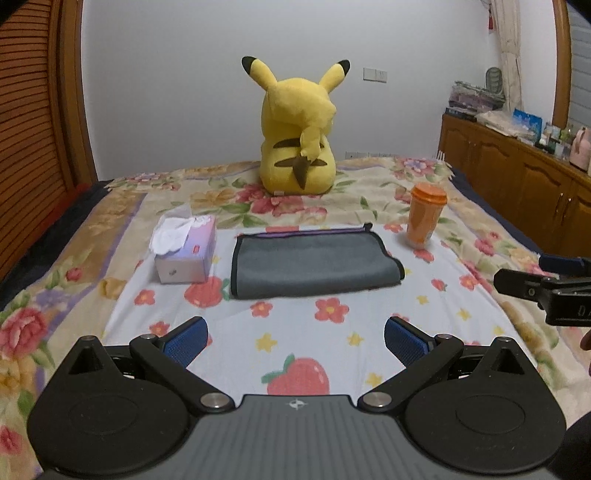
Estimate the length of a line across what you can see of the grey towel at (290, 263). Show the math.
Physical size ≈ 30.6 cm
Edge pixels: (231, 269), (391, 255)
Size in the image = √((391 − 231)² + (269 − 255)²) = 161 px
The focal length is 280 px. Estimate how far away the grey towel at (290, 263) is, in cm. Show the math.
Distance = focal length × physical size / size in the image = 280 × 30.6 / 161 = 53.2 cm
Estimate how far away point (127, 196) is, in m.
0.757
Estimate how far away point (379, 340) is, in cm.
37.4
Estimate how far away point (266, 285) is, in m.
0.436
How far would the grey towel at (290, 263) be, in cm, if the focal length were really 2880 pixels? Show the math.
Distance = focal length × physical size / size in the image = 2880 × 30.6 / 161 = 547.4 cm
